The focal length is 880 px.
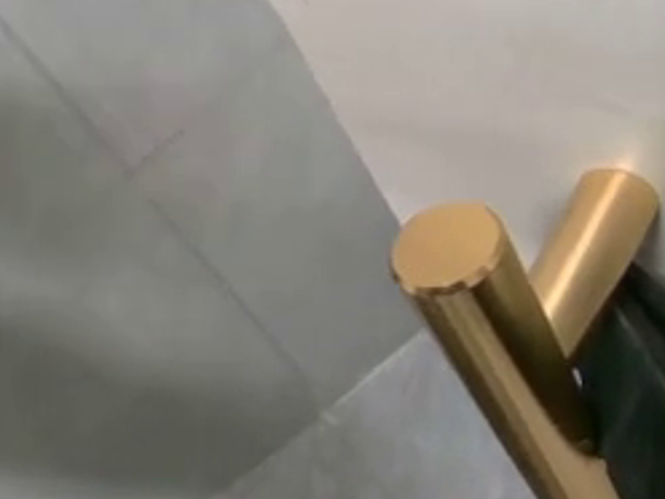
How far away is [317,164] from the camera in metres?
0.716

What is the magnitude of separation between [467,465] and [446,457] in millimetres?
23

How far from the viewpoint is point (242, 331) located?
0.791 meters

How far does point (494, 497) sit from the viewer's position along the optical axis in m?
0.839

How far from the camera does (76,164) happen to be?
629mm

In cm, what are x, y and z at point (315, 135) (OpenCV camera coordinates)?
(-1.6, -8.7, 69.9)

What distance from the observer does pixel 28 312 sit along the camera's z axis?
692 mm

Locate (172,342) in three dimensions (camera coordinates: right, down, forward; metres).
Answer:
(-0.140, 0.082, 0.768)

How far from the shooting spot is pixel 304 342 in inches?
32.54

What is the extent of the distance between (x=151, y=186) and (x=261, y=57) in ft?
0.407

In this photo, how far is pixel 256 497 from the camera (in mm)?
958

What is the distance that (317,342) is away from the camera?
83.3cm

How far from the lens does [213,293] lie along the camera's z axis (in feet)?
2.464

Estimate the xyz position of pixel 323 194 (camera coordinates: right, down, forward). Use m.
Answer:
(-0.010, -0.044, 0.735)
